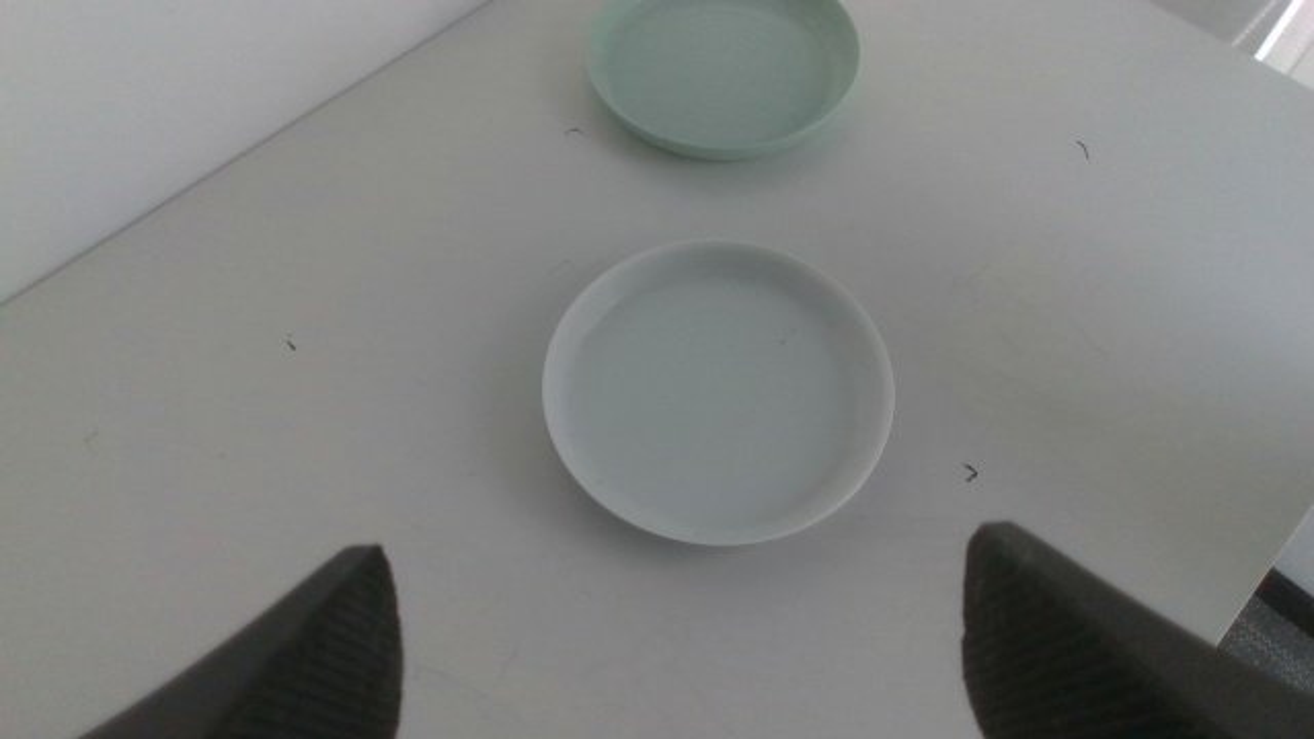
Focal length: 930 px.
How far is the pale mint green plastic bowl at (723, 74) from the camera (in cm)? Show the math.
True size ≈ 18.5 cm
Edge pixels: (592, 80), (853, 80)
Size in the image = 853 − 592 = 261 px
Depth = focal length × true size / size in the image = 930 × 18.5 / 261 = 65.9 cm
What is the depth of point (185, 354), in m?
0.555
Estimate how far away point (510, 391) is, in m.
0.541
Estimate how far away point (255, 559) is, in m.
0.483
